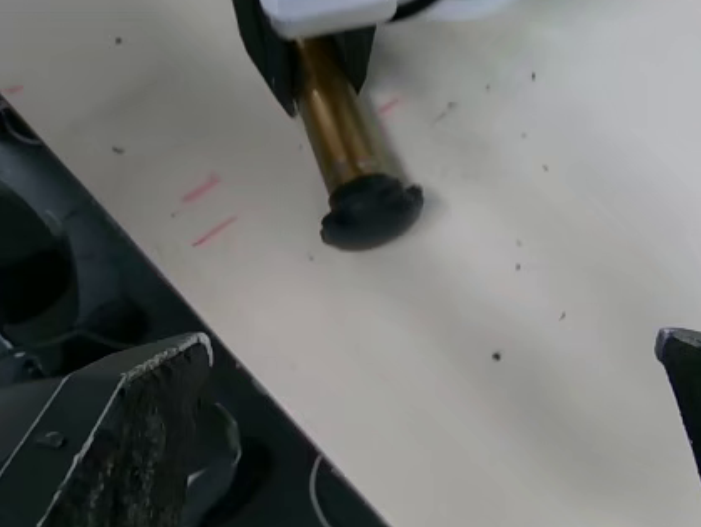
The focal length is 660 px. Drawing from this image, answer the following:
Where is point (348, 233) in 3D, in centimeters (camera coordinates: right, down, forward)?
(0.0, -1.2, 26.7)

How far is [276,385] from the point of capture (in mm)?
272

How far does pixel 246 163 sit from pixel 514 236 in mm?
127

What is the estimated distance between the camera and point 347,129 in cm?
27.8

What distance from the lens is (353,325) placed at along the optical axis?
28.3 cm

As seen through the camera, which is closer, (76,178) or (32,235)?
(76,178)

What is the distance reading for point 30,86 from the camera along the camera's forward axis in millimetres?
308

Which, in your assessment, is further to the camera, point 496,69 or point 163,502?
point 496,69

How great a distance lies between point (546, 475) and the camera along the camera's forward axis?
26.3cm

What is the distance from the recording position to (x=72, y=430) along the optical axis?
0.223 feet

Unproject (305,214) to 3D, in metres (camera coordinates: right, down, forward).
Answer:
(-0.020, -0.021, 0.297)

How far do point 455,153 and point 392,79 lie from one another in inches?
1.90

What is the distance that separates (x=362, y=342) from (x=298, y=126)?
0.347ft

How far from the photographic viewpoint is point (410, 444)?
0.267m

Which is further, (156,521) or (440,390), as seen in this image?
(440,390)

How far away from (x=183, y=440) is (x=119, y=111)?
0.248m

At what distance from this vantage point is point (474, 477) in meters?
0.264

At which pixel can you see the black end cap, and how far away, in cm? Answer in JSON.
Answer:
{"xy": [368, 214], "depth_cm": 26.3}
